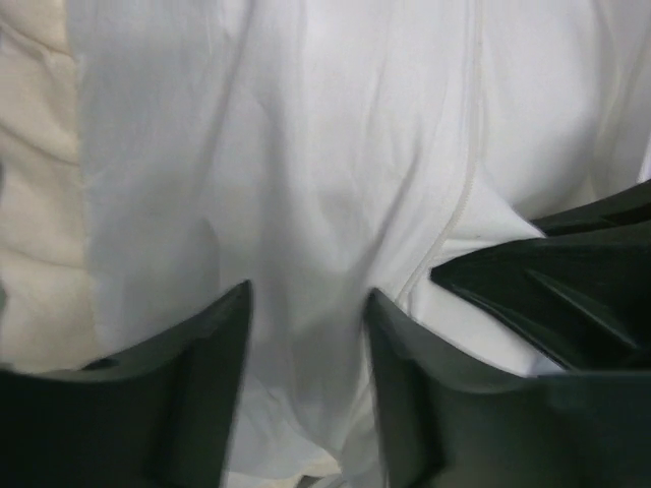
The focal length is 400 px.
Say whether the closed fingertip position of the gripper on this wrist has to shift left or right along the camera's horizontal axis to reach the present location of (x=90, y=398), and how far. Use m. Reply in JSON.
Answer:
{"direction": "left", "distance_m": 0.023}

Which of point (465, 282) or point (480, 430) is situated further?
point (465, 282)

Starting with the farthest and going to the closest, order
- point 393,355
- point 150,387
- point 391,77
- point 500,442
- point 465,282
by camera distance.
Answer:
point 465,282, point 391,77, point 393,355, point 150,387, point 500,442

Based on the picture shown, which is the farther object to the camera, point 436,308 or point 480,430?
point 436,308

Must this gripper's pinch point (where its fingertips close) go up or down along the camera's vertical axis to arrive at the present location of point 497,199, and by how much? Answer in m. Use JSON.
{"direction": "up", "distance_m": 0.035}

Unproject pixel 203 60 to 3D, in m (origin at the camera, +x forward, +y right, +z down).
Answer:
(0.136, -0.041, -0.064)

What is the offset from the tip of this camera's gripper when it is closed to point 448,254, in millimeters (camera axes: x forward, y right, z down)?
(2, 53, -15)

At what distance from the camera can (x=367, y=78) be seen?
0.443 feet

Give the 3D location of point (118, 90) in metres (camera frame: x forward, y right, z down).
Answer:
(0.140, -0.073, -0.055)

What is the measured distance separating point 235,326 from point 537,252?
11.1 cm

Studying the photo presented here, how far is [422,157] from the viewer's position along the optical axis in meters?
0.137

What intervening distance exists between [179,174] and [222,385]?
0.078m

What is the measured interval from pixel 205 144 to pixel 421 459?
0.120 metres

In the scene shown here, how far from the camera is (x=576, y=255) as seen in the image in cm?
14.3

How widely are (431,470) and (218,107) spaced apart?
0.125 meters

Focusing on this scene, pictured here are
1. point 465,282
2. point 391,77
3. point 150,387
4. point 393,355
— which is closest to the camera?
point 150,387

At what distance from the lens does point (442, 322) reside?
16.8 cm

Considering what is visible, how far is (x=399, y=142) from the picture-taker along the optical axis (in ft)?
0.448

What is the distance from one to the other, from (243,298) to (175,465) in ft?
0.207

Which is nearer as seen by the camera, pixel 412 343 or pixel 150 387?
pixel 150 387

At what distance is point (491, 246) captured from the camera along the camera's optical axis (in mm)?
152

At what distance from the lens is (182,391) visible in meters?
0.080

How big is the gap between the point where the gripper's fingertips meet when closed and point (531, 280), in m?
0.086

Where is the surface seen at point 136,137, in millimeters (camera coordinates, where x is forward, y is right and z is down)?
(143, -68, -39)

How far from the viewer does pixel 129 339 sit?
0.166 m

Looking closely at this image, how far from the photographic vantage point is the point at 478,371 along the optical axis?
0.072 meters

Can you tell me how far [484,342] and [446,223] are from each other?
0.211ft
